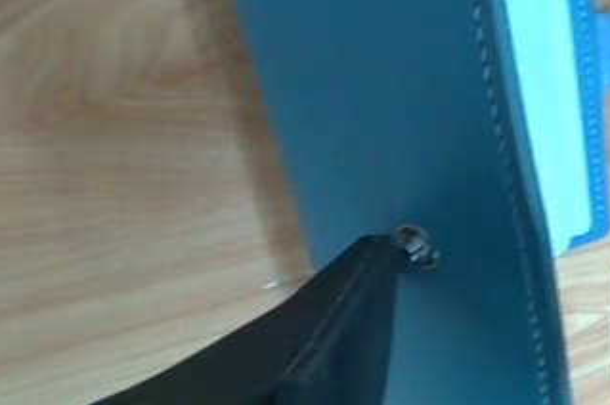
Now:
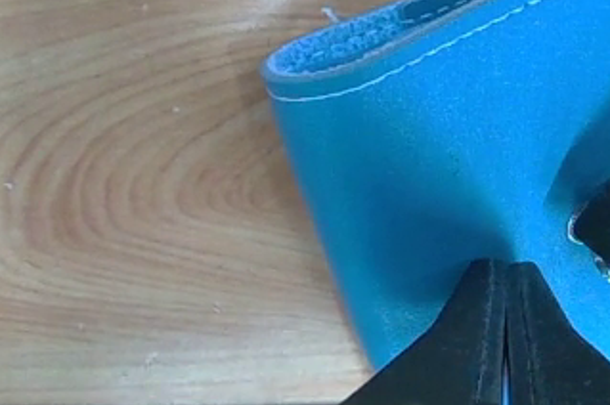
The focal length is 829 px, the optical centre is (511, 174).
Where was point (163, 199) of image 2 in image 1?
out of view
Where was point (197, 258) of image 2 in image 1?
[9, 180]
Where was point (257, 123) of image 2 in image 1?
[7, 51]
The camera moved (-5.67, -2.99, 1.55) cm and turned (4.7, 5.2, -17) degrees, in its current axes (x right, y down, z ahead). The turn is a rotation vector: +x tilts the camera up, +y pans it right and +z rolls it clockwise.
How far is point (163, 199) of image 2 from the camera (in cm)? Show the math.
Match in image 1: out of view, so can't triangulate
Depth: about 12.4 cm
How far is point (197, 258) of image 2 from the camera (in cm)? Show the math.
Match in image 1: (9, 180)
Lens distortion: too large to triangulate
Depth: about 13.1 cm
